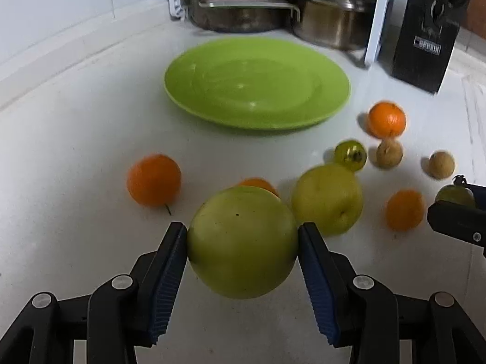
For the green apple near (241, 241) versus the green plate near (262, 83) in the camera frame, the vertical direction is down.
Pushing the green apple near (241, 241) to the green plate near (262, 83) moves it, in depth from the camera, farther
